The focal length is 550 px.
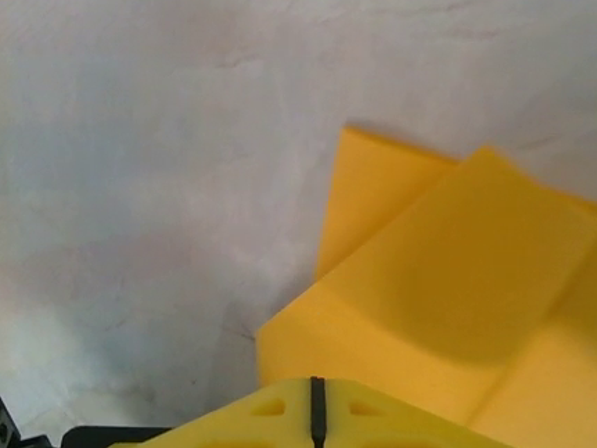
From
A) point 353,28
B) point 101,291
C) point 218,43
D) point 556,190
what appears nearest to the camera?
point 556,190

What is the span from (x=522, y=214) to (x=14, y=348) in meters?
0.29

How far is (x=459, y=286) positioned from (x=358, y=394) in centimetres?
4.3

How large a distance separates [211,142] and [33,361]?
0.19 meters

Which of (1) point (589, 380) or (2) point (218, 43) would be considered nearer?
(1) point (589, 380)

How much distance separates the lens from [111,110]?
0.20 metres

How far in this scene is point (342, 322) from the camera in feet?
0.46

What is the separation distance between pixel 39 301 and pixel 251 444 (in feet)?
0.76

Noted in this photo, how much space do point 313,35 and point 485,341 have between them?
81mm

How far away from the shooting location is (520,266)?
0.346 feet

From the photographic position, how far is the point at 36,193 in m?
0.25

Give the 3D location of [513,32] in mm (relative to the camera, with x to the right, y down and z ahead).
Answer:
(40, -36, 100)

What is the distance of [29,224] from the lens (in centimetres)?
26.2

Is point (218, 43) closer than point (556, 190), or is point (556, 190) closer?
point (556, 190)

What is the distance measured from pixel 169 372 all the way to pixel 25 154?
12.7 cm

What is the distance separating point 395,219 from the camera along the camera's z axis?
12.2 centimetres

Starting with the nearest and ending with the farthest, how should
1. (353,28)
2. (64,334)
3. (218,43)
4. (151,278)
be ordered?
(353,28) → (218,43) → (151,278) → (64,334)

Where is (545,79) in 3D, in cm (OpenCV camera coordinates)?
(4.5, -2.6, 9.7)

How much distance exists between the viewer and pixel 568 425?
0.349 feet

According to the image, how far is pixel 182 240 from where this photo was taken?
0.18m

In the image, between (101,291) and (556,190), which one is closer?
(556,190)

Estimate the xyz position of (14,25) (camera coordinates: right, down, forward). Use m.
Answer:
(-0.125, -0.087, 0.238)

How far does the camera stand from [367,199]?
12.8cm
